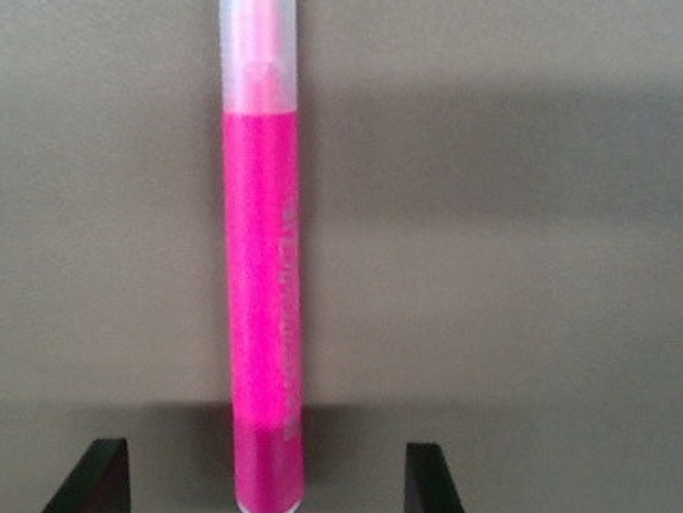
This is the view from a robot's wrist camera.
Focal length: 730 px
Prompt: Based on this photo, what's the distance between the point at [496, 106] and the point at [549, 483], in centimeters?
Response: 9.5 cm

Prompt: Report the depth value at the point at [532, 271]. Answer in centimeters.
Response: 17.0 cm

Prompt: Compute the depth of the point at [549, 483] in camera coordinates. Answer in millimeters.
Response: 187 mm

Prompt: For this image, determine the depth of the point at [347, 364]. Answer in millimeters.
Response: 176 mm

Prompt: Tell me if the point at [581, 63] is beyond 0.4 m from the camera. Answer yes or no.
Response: no

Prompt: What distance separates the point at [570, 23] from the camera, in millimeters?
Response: 153 mm

